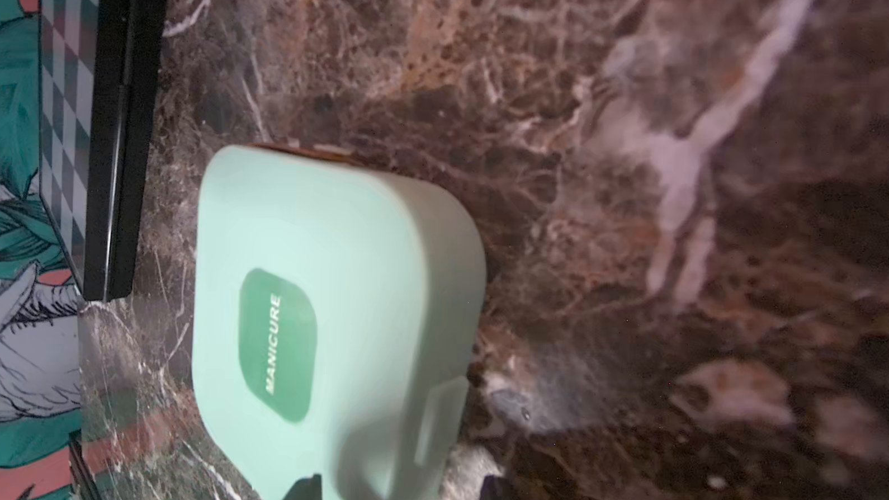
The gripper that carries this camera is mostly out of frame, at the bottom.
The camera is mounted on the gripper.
The end-effector-frame vertical offset from the gripper line to the mint green case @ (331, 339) comes out to thirty-two millimetres up.
The end-effector-frame vertical offset from the gripper line to the black-and-grey checkerboard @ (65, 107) comes out to seventy-one millimetres up.
From the hand's current position, the mint green case is to the left.
